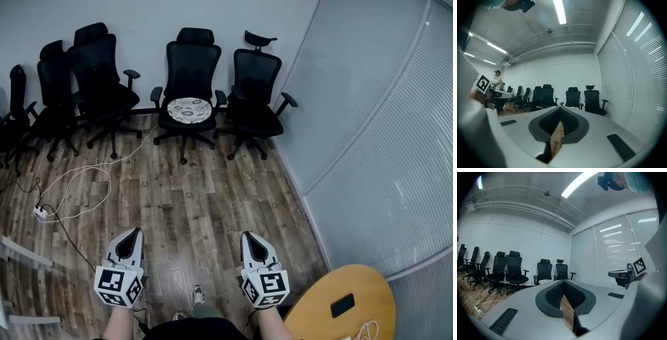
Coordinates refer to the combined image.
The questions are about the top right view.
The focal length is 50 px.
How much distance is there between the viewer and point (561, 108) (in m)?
0.098

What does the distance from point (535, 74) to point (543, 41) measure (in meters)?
1.709

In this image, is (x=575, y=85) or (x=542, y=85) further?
(x=542, y=85)

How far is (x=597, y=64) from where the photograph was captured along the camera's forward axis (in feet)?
5.225

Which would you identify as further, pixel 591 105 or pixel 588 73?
pixel 588 73

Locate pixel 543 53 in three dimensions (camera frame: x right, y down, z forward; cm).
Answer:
(-97.5, -158.8, 236.3)

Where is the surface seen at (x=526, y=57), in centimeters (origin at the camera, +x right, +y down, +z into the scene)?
(-190.7, -139.0, 215.8)

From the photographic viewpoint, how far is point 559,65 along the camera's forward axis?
209.2 centimetres

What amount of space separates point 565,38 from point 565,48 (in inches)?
25.68

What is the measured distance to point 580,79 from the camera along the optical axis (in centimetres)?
185.7

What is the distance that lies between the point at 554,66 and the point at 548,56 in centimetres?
67.0

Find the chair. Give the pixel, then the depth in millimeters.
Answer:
(572, 97), 1613 millimeters

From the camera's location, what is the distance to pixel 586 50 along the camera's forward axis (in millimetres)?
1928

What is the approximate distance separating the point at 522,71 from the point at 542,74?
4.965 feet

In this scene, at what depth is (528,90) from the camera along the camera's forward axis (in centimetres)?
215.8

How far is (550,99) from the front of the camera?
5.993 feet

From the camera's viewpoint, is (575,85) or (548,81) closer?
(575,85)

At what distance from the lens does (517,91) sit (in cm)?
246.2
